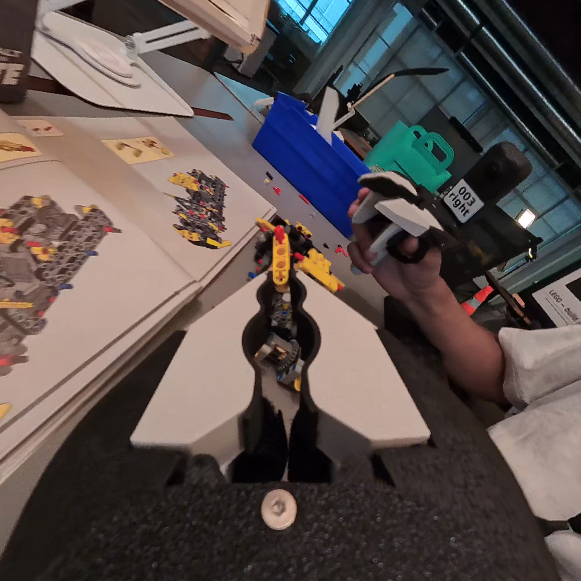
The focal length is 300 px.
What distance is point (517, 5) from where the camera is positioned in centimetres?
395.5

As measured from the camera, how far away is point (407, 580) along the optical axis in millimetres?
41

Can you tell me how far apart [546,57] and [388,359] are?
236.57 inches

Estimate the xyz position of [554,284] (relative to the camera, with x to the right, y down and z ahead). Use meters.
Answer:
(0.687, -0.013, 0.797)

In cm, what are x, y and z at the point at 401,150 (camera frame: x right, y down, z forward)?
(47.9, -60.5, 133.8)

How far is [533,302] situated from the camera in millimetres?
817

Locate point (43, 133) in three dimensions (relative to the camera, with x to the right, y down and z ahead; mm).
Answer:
(-197, -124, 240)

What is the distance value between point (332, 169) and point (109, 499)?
585 millimetres

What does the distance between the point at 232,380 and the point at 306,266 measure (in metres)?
0.19

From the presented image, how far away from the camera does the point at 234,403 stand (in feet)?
0.23

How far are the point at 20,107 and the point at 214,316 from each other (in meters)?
0.29

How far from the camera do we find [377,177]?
0.869 ft

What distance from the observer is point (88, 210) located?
19.8cm

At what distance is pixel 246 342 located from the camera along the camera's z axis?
9.1cm

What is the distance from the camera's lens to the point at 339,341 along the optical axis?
91 mm

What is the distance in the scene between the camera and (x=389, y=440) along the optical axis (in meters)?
0.06

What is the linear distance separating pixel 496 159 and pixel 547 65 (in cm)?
573.9

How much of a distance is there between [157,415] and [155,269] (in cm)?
16.1
